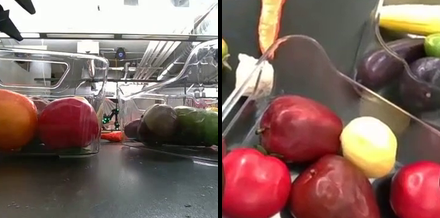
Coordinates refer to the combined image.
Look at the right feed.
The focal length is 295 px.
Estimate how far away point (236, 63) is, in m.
0.356
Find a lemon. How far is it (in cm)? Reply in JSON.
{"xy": [370, 144], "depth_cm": 27.6}
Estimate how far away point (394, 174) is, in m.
0.311
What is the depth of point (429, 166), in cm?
29.9
